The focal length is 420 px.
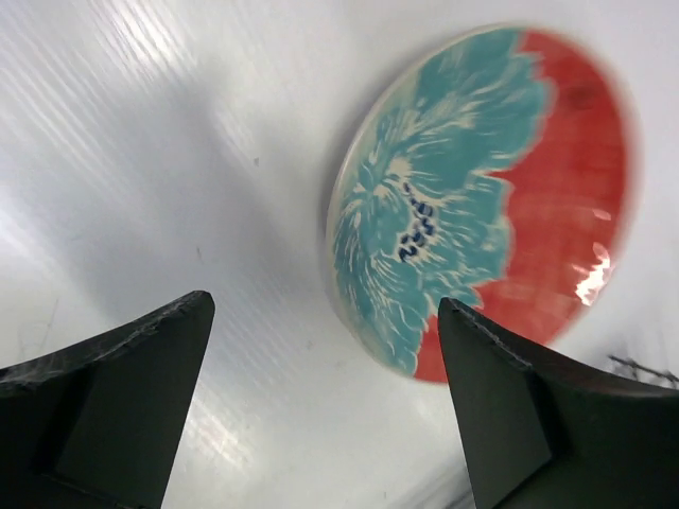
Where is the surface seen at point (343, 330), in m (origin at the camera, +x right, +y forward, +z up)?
(0.002, 0.263, -0.045)

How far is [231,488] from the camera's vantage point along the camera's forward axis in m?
0.275

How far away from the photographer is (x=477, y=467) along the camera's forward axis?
0.105 meters

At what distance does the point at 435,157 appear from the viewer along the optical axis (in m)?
0.230

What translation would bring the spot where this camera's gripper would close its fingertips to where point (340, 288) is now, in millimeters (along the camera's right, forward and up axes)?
(6, 80, 0)

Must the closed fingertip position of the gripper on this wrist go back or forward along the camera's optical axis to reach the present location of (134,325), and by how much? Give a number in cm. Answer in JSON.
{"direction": "back", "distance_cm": 4.0}

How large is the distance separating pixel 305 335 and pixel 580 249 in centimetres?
19.9

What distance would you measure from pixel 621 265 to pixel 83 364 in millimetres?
376

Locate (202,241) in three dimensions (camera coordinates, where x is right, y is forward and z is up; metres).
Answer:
(-0.071, 0.214, 0.009)

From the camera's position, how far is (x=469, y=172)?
24.4cm

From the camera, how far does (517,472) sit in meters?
0.082

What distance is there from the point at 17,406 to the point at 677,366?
1.758ft

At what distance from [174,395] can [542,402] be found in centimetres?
9.6

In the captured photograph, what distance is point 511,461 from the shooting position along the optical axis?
0.084 meters

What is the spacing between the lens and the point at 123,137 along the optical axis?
187mm

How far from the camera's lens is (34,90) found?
0.559 ft

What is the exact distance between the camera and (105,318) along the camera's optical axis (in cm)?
21.1

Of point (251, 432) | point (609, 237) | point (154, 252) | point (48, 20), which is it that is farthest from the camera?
point (609, 237)

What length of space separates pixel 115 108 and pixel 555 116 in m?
0.237

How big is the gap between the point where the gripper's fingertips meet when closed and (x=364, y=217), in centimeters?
8.5

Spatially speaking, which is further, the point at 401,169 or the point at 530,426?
the point at 401,169

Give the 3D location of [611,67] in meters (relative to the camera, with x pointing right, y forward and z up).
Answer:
(0.175, 0.265, 0.123)

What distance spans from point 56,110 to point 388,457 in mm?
302

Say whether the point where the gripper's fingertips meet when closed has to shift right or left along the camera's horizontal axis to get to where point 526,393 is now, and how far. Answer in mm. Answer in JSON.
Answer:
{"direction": "right", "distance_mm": 41}

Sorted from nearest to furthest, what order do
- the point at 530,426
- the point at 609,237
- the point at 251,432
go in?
the point at 530,426, the point at 251,432, the point at 609,237

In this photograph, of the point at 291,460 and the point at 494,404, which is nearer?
the point at 494,404

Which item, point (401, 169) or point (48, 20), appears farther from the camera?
point (401, 169)
